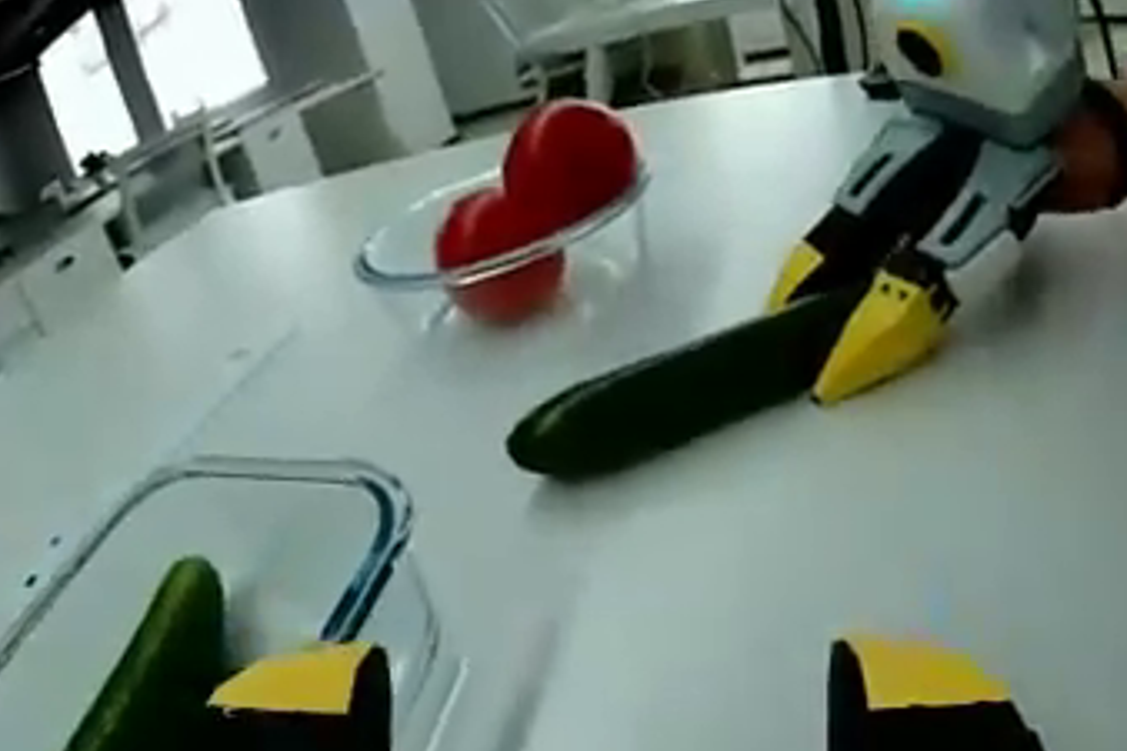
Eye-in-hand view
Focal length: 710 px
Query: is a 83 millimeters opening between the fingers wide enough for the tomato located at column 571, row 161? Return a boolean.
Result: true
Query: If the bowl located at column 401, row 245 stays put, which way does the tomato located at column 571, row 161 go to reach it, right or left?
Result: left
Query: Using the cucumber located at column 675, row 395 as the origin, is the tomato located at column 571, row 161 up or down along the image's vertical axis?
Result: up
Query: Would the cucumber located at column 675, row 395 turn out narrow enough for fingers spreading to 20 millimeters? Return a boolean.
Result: false
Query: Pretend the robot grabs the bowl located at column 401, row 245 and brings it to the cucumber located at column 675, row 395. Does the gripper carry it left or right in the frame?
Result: right
